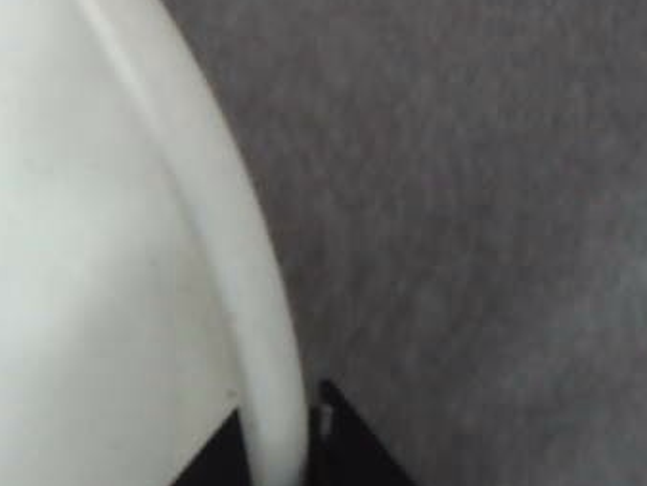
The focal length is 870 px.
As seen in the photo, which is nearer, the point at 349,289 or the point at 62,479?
the point at 62,479

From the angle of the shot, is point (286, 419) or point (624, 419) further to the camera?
point (624, 419)

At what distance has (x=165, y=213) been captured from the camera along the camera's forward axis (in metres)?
0.129

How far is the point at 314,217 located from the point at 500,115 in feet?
0.165

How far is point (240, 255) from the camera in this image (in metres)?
0.089

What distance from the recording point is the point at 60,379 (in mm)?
156

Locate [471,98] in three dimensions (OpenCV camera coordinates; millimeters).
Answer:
(34, -34, 201)

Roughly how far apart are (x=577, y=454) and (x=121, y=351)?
0.353ft

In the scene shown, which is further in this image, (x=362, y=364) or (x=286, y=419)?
(x=362, y=364)

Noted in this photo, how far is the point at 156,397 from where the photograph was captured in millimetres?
143

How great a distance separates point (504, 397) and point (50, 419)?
0.100 meters

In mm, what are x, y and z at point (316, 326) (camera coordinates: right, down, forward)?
(-2, 20, 213)

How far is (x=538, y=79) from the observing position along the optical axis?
19.8 cm

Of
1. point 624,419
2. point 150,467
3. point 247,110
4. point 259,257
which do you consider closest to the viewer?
point 259,257

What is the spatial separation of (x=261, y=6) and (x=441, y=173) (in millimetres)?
62

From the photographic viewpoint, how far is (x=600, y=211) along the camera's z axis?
0.195 meters

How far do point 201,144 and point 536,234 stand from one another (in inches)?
5.03

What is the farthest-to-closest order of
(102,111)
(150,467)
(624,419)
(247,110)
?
(247,110), (624,419), (150,467), (102,111)

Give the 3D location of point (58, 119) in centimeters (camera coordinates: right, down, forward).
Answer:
(-4.2, -1.9, 13.4)

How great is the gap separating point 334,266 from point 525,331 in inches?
1.84

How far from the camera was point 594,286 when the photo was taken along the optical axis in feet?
0.642

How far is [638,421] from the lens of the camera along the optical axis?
0.637ft

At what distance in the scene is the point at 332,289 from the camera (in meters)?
0.212
